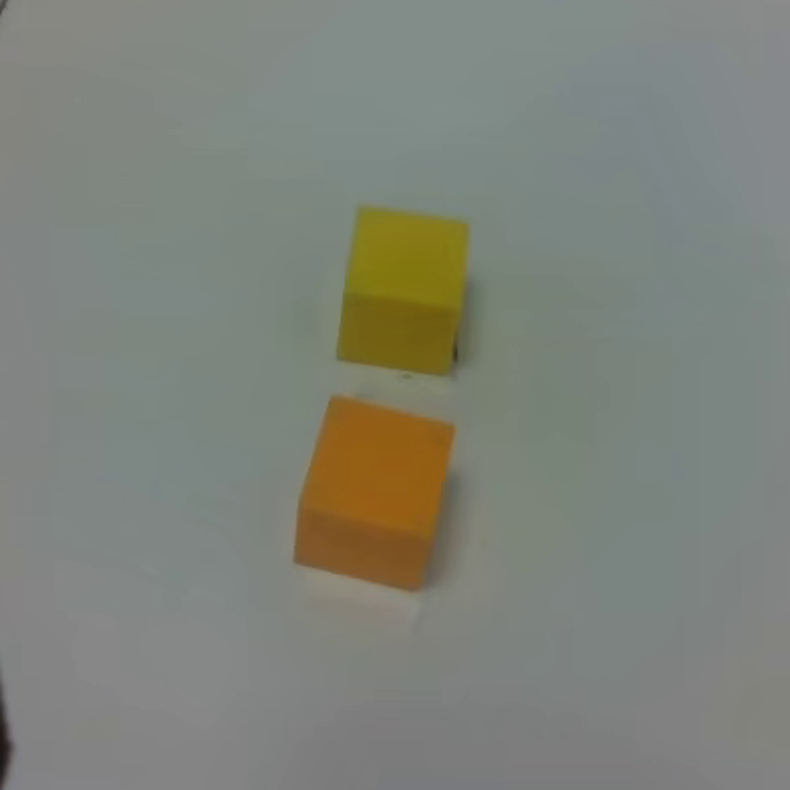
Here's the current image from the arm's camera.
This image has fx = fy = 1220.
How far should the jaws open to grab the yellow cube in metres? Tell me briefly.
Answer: I'd estimate 0.040 metres.
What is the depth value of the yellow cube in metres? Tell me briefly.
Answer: Maybe 0.412 metres.
